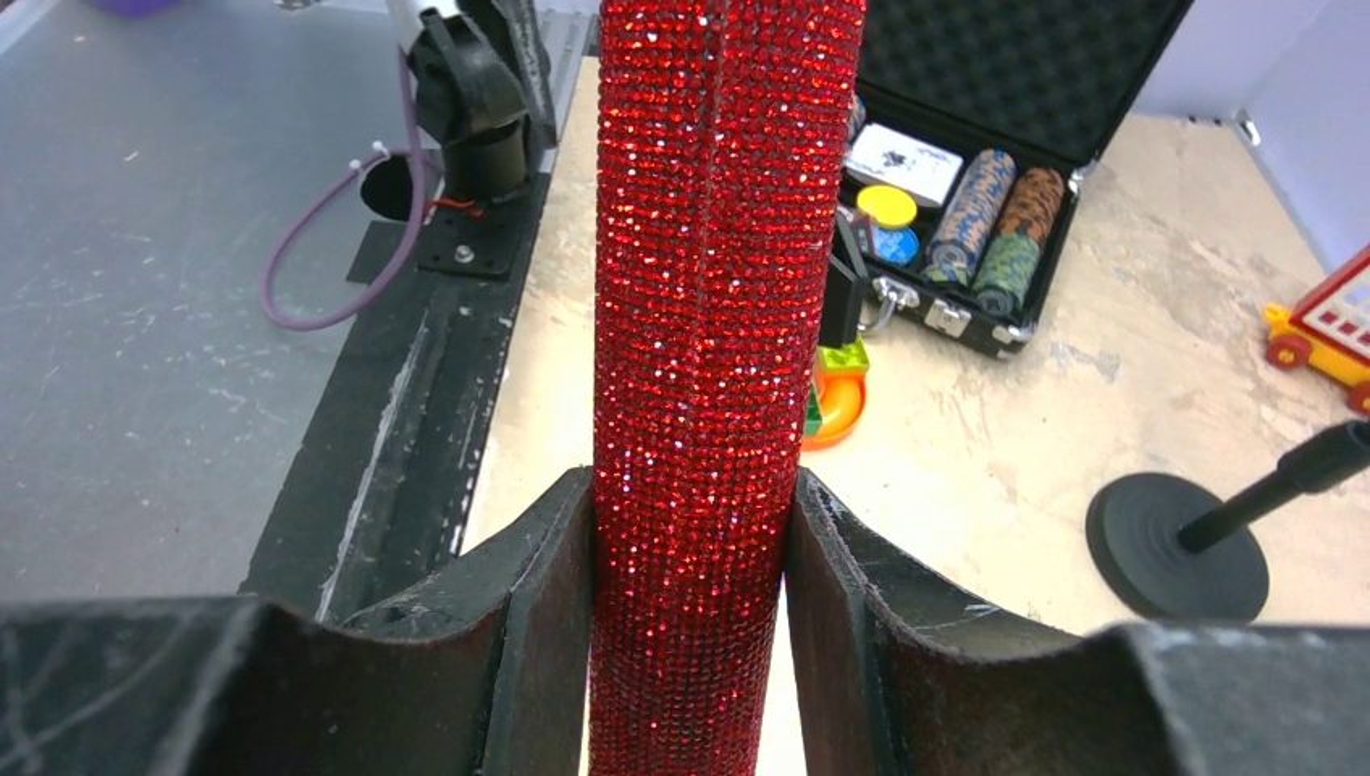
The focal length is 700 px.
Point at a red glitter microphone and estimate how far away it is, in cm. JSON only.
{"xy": [726, 73], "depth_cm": 8.8}
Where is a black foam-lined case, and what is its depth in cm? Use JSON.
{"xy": [1010, 76], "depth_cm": 60.8}
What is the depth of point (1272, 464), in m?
0.50
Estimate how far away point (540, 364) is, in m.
0.50
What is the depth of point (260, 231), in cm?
53.4
